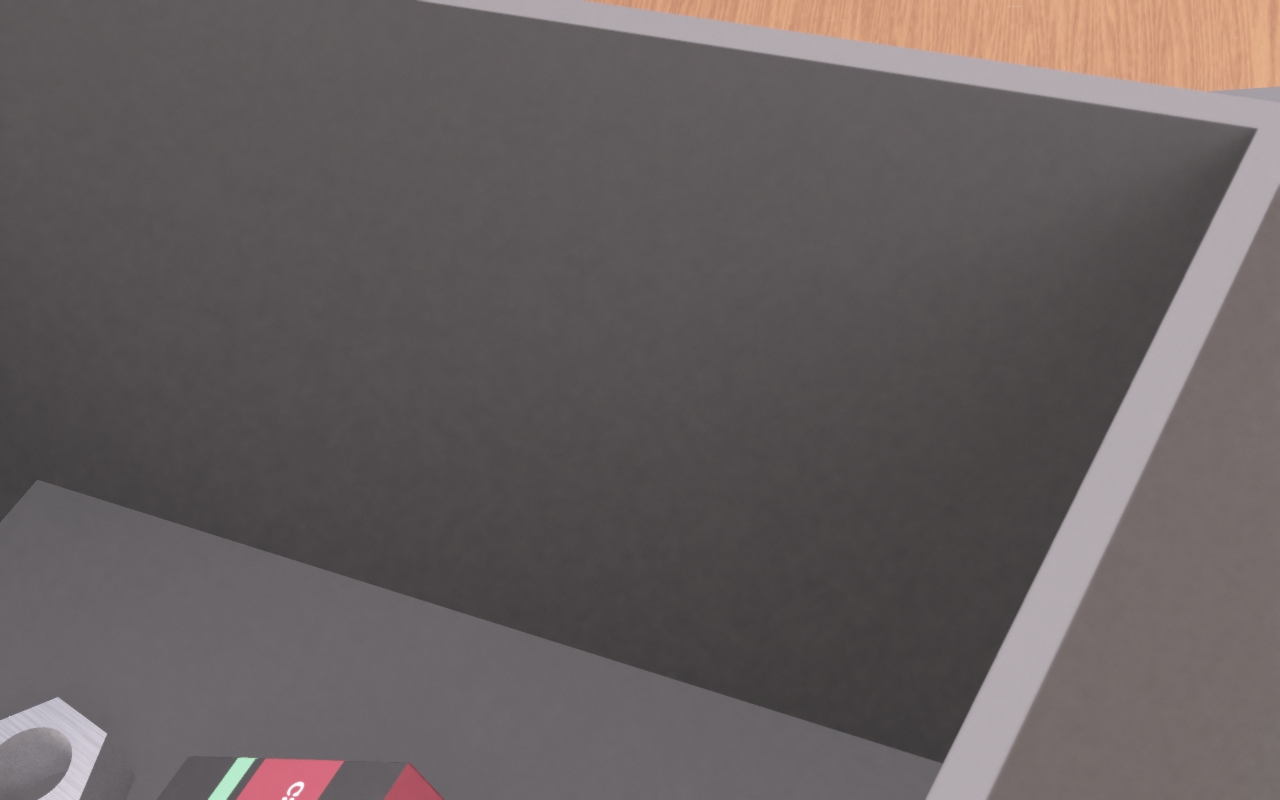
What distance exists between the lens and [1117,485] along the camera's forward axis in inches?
11.57

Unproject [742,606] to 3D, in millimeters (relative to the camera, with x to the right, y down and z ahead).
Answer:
(25, 50, 519)

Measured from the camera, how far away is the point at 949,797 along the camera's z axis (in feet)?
0.870

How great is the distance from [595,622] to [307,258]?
12.8cm

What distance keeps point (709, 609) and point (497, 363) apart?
0.085 m

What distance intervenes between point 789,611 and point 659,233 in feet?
0.393

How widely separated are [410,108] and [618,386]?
0.261 feet

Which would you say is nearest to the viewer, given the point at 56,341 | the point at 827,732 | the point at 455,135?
the point at 455,135

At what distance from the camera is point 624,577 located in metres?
0.536

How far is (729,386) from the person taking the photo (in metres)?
0.456

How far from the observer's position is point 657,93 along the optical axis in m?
0.401

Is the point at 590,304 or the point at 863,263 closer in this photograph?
the point at 863,263

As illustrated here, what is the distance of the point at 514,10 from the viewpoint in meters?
0.405

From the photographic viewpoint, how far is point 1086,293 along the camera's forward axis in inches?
15.10

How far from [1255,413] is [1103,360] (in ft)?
0.162

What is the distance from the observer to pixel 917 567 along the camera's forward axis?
471 millimetres

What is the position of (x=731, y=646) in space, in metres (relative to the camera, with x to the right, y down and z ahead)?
(0.023, 0.062, 0.535)

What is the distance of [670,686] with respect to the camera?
0.561 metres

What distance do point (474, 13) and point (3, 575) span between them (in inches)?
12.19

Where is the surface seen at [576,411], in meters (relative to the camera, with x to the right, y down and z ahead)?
(-0.015, 0.003, 0.492)

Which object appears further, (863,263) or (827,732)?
(827,732)

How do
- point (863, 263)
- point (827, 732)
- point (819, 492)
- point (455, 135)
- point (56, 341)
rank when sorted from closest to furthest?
point (863, 263), point (455, 135), point (819, 492), point (827, 732), point (56, 341)

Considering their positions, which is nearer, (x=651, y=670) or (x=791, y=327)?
(x=791, y=327)
